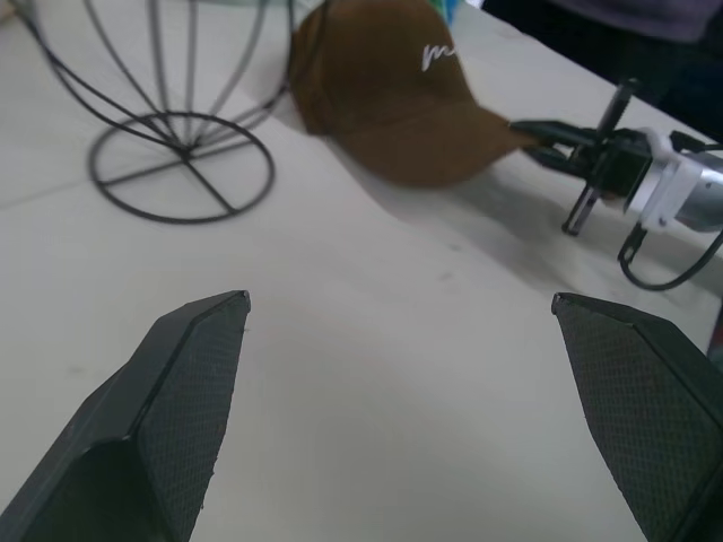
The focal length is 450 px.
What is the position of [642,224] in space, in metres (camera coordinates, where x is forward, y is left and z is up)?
(0.311, -0.197, 0.035)

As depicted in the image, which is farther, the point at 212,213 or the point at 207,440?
the point at 212,213

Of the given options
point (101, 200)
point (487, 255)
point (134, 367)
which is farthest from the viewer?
point (487, 255)

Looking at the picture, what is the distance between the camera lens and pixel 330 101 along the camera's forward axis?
374 millimetres

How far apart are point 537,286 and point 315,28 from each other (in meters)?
0.281

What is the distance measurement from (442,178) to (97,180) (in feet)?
0.782

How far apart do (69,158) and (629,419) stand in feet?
1.097

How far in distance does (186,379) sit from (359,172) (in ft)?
1.012

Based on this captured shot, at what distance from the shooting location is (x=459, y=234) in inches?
13.51

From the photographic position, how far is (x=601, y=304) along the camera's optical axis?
0.093m

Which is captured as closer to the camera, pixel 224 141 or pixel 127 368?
pixel 127 368

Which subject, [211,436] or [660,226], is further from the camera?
[660,226]

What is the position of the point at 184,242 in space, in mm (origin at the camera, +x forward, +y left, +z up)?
(270, 107, 19)

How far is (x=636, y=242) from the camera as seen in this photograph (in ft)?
1.124

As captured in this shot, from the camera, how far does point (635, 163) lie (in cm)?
30.5

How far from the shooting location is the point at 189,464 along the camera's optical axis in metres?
0.070

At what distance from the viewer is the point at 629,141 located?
31.0cm

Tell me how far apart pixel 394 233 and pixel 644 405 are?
26.0 cm

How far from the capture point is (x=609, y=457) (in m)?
0.080

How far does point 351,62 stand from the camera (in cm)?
36.5

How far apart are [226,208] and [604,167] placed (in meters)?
0.266

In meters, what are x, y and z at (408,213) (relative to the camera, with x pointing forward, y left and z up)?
(0.343, -0.035, 0.046)

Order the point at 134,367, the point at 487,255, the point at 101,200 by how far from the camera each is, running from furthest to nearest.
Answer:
the point at 487,255
the point at 101,200
the point at 134,367
